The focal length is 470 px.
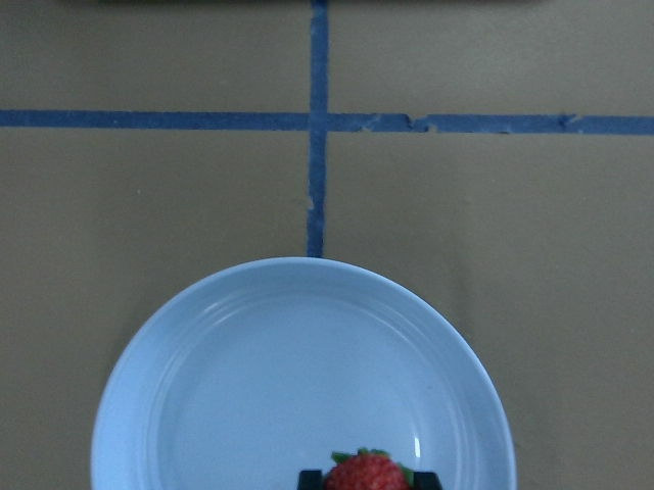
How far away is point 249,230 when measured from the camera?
255 millimetres

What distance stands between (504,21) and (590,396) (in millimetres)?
200

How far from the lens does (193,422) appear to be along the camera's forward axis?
253 mm

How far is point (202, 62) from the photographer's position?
26.2cm

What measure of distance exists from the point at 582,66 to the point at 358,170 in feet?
0.42

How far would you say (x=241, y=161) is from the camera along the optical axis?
0.26 m

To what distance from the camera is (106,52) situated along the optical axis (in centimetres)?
26.6

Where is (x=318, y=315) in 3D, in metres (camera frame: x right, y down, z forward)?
(-0.005, 0.038, 0.247)

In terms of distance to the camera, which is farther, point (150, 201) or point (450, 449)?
point (150, 201)

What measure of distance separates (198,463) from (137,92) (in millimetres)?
206

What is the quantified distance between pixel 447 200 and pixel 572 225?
0.213 feet

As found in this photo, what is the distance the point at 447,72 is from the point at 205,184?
0.14m

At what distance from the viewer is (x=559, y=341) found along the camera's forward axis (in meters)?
0.24

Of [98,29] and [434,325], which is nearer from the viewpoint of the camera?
[434,325]

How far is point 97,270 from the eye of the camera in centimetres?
26.0

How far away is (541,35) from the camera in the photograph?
0.819 feet

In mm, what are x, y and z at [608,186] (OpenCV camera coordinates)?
(144, -29, 243)

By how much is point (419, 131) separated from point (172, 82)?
13.9cm

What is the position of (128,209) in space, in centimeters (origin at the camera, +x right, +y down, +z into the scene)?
(-11.0, -1.9, 26.0)

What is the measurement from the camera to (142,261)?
0.26 m
